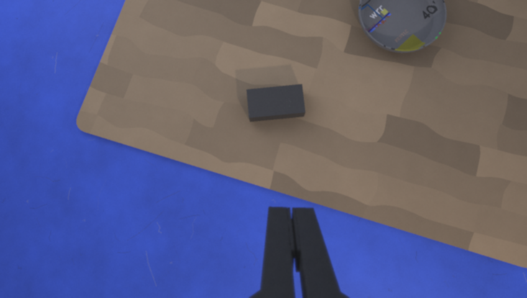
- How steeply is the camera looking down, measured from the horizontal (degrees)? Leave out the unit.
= 80
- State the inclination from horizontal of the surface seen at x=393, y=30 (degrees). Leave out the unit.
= 0
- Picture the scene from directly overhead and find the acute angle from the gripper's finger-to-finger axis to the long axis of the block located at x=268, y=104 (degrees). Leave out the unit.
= 7
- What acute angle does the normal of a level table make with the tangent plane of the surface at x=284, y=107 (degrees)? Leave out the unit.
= 90
